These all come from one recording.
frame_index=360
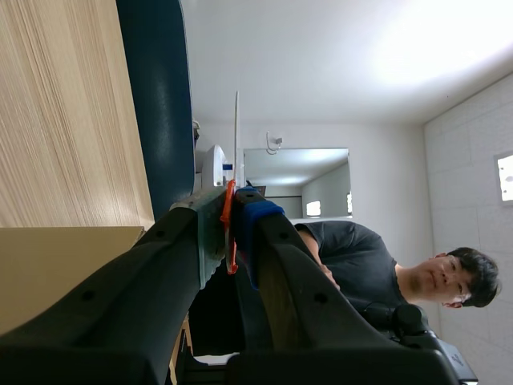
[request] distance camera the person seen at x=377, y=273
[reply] About 1.11 meters.
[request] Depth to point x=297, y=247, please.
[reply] About 0.09 meters.
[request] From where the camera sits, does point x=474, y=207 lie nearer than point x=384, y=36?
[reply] No.
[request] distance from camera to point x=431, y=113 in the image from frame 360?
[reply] About 2.56 meters.
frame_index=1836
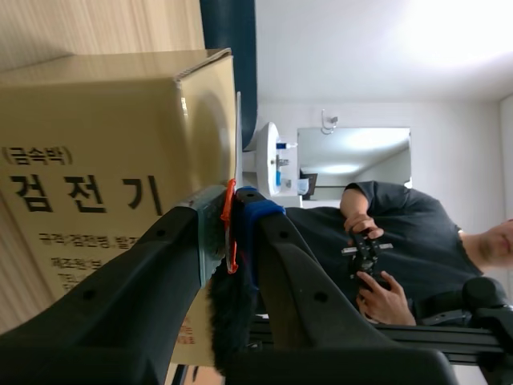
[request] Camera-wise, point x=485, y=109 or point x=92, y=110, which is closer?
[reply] Point x=92, y=110.
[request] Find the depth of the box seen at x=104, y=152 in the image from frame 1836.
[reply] About 0.13 meters.
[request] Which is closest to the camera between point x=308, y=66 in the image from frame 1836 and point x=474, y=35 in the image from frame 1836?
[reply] Point x=474, y=35 in the image from frame 1836.
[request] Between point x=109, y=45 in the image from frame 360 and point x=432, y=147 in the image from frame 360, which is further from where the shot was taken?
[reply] Point x=432, y=147 in the image from frame 360.
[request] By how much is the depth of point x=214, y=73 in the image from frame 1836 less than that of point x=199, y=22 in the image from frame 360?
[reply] 1.34 meters.
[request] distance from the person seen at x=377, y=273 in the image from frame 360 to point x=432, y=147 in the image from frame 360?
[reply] About 2.01 meters.
